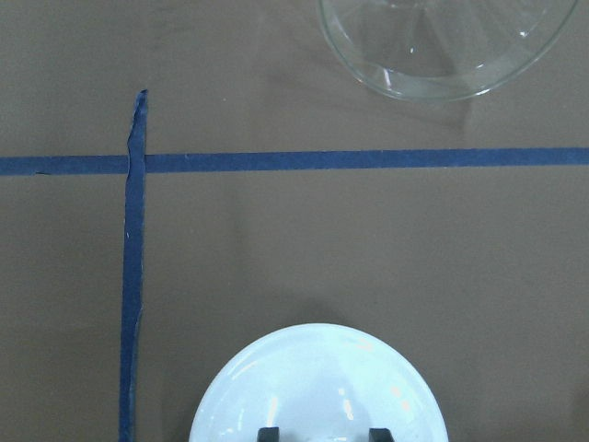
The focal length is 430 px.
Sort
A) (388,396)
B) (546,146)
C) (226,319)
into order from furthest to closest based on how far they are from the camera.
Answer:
(546,146) > (226,319) > (388,396)

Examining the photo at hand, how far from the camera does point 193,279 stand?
0.213m

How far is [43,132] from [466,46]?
0.232 m

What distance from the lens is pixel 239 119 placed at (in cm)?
22.6

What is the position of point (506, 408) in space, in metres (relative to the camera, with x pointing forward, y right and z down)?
(0.211, 0.105, 0.092)

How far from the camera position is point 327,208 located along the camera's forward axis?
22.1cm

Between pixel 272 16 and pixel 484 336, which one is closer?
pixel 484 336

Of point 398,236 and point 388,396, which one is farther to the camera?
point 398,236

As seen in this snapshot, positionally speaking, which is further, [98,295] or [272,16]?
[272,16]

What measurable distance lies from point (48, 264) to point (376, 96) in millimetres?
190

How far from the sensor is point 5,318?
20.7 centimetres

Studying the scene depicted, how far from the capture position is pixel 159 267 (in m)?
0.213

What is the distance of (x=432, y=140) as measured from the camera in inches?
9.02

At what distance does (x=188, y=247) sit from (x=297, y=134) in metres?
0.081

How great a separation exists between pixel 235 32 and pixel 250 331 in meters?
0.160

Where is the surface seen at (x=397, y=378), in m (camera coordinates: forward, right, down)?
(0.190, 0.046, 0.069)

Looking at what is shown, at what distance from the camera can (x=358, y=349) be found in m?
0.189

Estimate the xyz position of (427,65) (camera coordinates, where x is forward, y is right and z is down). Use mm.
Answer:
(235, 73, -87)

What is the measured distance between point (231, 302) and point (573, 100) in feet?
0.711

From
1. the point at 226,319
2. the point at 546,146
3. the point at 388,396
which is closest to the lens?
the point at 388,396

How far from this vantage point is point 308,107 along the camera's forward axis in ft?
0.751

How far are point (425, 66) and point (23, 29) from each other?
219mm

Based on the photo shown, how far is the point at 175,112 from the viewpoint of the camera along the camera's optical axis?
0.737 feet
